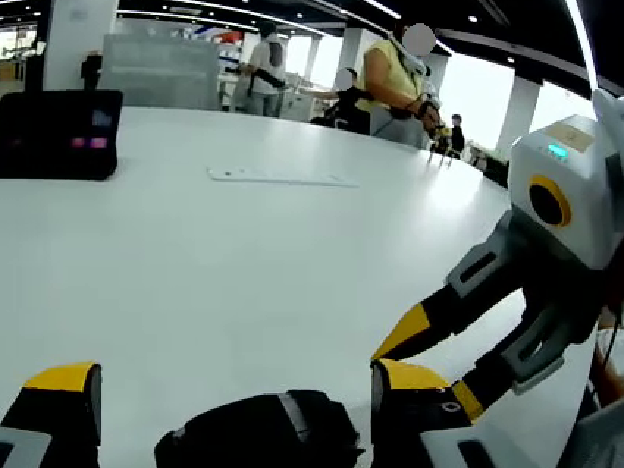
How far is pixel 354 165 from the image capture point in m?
0.80

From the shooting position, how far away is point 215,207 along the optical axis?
15.49 inches

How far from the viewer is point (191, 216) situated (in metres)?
0.36

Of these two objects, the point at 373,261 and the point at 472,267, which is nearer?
the point at 472,267

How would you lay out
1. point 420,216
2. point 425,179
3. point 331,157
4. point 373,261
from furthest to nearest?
point 425,179, point 331,157, point 420,216, point 373,261

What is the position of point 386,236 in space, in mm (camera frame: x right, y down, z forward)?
(116, 5, 470)

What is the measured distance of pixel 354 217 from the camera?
0.49m

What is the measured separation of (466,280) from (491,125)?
599.5 centimetres

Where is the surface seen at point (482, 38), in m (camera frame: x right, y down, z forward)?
(3.172, -3.220, 4.019)

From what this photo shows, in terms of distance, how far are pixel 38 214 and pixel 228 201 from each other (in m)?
0.25

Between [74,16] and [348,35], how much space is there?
17.284 feet

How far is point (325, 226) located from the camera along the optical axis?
43.6cm

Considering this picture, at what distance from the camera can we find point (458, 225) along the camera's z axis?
0.64 metres

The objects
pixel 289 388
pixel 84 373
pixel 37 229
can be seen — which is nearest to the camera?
pixel 84 373

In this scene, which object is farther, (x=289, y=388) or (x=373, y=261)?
(x=373, y=261)

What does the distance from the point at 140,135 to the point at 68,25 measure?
502.5cm

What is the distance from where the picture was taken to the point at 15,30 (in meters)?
2.59

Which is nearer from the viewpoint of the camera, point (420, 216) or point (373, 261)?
point (373, 261)

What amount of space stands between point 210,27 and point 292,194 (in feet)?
19.44

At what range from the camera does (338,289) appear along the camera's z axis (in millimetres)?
318

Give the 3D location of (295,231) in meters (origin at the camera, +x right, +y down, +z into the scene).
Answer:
(-0.021, -0.004, 0.401)

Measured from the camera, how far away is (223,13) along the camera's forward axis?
4.69 m

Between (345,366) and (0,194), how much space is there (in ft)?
1.51
